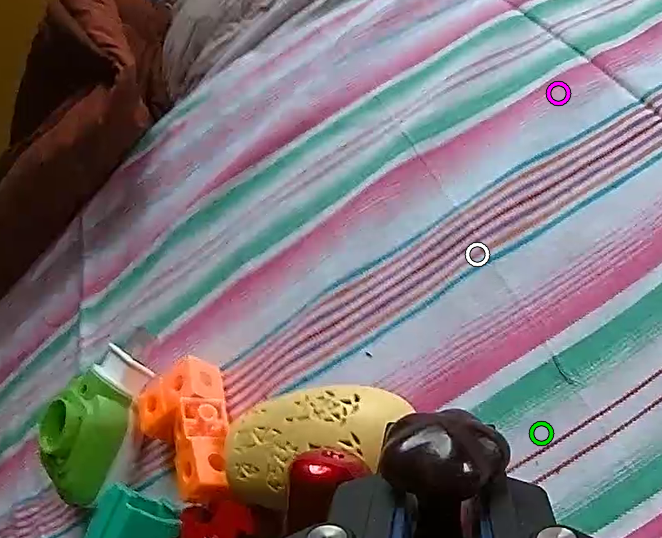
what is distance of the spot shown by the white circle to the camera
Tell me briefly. Somewhere near 0.193 meters.
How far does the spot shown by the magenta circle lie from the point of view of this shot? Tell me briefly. 0.215 meters from the camera.
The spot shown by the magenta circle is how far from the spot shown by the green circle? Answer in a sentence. That's roughly 0.158 meters.
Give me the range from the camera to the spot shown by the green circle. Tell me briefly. 0.146 meters, roughly.
